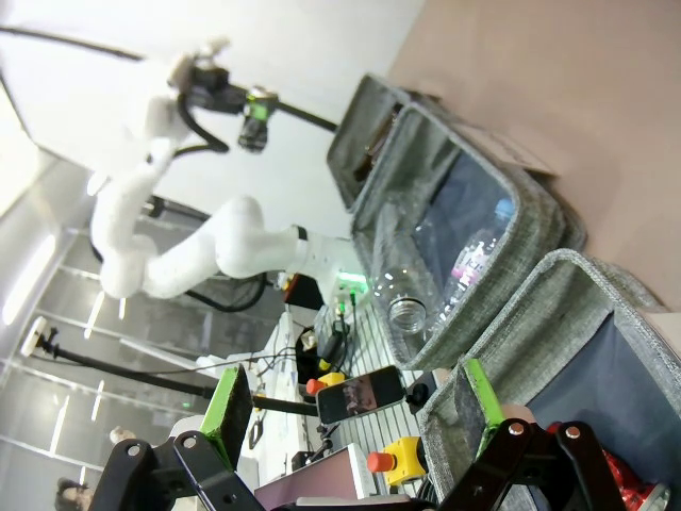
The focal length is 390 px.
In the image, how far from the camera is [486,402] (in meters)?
0.105

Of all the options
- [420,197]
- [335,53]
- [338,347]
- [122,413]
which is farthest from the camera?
[122,413]

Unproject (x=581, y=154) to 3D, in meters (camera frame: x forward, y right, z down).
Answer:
(0.335, 0.246, -0.112)

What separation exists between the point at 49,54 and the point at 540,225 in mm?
1710

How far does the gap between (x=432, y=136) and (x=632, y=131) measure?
0.294 meters

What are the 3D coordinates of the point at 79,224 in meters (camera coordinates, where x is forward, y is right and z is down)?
(3.080, -2.479, -0.374)

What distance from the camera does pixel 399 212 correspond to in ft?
1.846

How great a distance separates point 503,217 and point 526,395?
17.9 cm

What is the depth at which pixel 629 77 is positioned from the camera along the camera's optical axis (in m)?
0.281

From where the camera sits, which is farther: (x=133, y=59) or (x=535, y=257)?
(x=133, y=59)

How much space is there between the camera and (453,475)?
30.8 cm

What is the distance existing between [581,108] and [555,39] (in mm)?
125

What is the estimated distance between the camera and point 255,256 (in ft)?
2.871

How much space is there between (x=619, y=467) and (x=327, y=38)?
4.257ft

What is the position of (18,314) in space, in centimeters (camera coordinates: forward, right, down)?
(231.0, -257.2, 40.6)

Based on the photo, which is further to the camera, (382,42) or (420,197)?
(382,42)

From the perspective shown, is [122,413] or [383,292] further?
[122,413]

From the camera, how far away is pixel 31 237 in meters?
2.597

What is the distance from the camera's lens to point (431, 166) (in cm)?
55.5

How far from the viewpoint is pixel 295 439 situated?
0.938 meters

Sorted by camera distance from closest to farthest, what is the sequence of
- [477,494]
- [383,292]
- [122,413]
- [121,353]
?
[477,494] → [383,292] → [122,413] → [121,353]

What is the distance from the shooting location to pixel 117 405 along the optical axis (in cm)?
250.7

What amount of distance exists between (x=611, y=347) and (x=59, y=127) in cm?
201.6
